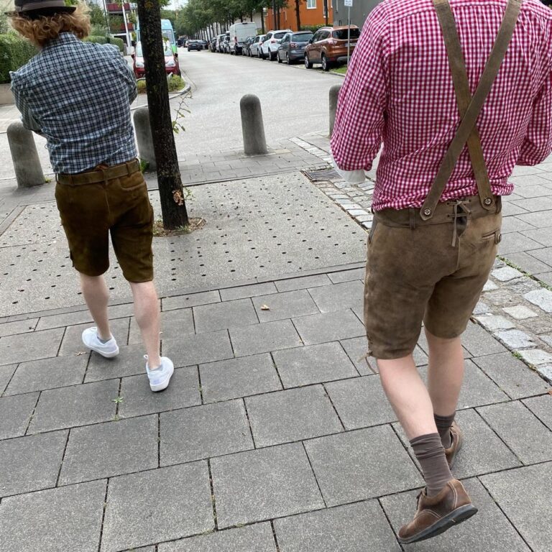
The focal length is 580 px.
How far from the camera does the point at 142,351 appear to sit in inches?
139

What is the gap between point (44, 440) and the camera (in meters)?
2.78

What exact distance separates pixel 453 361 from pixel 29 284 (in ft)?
12.2

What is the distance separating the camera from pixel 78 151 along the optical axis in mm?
2758

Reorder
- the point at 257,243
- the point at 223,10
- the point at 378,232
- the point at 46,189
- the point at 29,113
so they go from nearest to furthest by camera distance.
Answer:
the point at 378,232 → the point at 29,113 → the point at 257,243 → the point at 46,189 → the point at 223,10

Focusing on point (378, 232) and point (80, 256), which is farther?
point (80, 256)

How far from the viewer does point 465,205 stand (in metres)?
1.80

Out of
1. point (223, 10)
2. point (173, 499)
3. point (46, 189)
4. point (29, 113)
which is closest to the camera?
point (173, 499)

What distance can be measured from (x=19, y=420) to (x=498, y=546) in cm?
229

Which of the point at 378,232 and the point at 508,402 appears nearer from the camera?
the point at 378,232

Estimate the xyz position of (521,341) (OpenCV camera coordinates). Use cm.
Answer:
(141, 37, 331)

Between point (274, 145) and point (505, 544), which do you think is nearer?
point (505, 544)

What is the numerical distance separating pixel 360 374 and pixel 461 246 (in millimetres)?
1419

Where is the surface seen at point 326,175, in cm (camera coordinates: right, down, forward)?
(66, -130, 748)

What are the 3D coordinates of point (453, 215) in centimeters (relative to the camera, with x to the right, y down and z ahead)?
(56, -19, 180)

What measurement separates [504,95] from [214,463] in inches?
72.9

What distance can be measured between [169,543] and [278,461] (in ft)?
1.91

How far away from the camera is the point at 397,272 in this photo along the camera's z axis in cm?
189

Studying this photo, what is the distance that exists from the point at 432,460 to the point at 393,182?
944 millimetres

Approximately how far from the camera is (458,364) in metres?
2.18

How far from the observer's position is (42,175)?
26.8 feet

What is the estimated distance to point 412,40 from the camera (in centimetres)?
160

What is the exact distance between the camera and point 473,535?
82.1 inches
